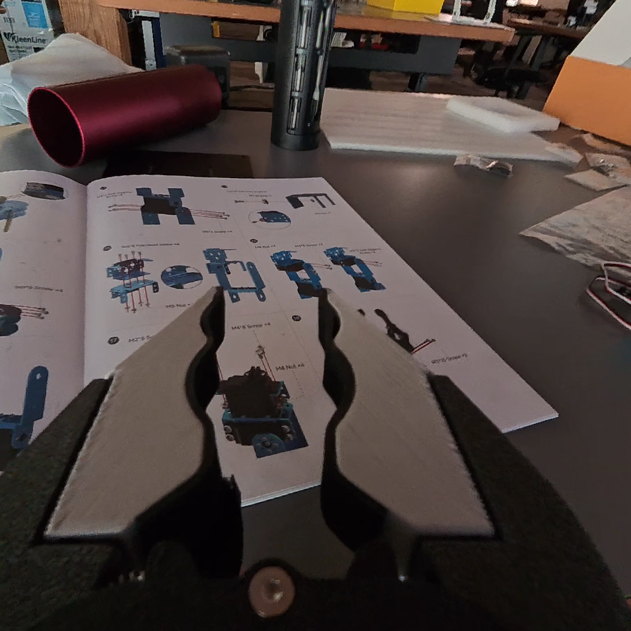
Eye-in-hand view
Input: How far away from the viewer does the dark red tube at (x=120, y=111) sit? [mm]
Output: approx. 335 mm
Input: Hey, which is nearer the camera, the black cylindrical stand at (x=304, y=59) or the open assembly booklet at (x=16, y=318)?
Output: the open assembly booklet
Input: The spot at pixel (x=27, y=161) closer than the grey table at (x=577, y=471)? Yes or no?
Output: no
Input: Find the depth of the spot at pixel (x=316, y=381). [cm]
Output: approx. 19.3 cm
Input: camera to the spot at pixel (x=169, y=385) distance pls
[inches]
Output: approx. 3.4 in
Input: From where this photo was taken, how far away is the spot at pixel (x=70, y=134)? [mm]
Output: approx. 353 mm
